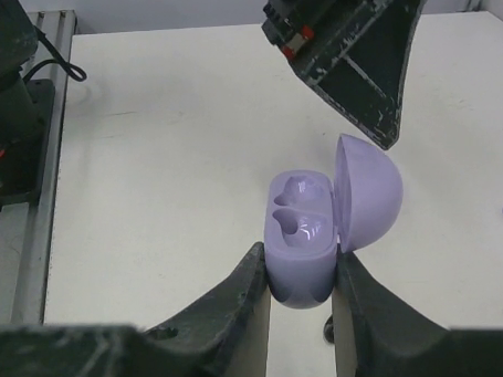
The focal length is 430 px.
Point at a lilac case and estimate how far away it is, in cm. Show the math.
Position in the image: (308, 215)
Opposite edges: (268, 274), (380, 149)
Apparent span = √((380 − 268)² + (274 − 149)²) = 168 px
Actual span ≈ 4.6 cm
Depth = focal length × actual span / apparent span = 430 × 4.6 / 168 = 11.8 cm
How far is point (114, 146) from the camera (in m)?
0.44
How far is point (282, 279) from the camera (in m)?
0.12
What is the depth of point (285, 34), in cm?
23.4
